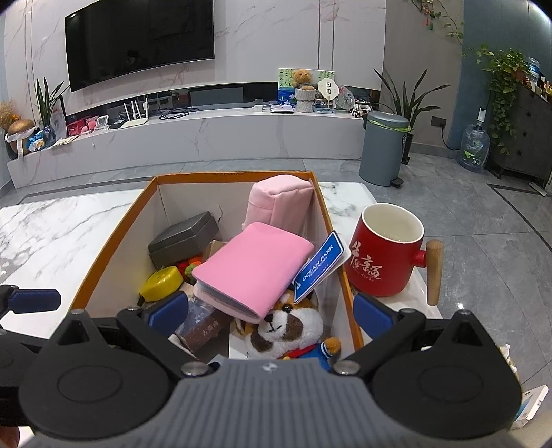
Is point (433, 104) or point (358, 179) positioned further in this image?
point (433, 104)

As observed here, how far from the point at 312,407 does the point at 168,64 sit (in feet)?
6.25

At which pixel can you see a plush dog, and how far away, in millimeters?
(286, 327), 186 millimeters

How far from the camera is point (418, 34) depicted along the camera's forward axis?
4.191 ft

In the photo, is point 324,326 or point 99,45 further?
point 99,45

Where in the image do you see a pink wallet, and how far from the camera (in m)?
(255,265), 0.216 m

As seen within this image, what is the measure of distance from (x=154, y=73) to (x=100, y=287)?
6.162 ft

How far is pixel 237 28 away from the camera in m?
1.32

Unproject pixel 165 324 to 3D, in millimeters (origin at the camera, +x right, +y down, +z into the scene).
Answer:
(-47, 40, 101)

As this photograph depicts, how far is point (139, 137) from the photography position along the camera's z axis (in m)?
1.52

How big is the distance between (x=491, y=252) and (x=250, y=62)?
73.22 inches

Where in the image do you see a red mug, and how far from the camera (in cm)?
(386,255), 26.4 cm

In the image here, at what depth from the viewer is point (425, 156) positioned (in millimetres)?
1872

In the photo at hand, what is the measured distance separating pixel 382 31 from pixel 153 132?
1.79m

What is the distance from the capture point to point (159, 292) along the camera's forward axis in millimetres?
268

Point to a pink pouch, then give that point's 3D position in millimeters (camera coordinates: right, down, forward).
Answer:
[279,200], at (8, -33, 263)

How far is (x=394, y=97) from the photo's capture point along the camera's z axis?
5.086 feet

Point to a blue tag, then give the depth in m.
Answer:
(319, 265), 0.204 m

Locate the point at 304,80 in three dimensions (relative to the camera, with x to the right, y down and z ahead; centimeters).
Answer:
(21.6, -102.8, 151.5)

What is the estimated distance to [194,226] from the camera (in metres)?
0.30

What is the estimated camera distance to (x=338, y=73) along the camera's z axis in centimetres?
154.9

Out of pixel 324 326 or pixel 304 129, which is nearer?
pixel 324 326
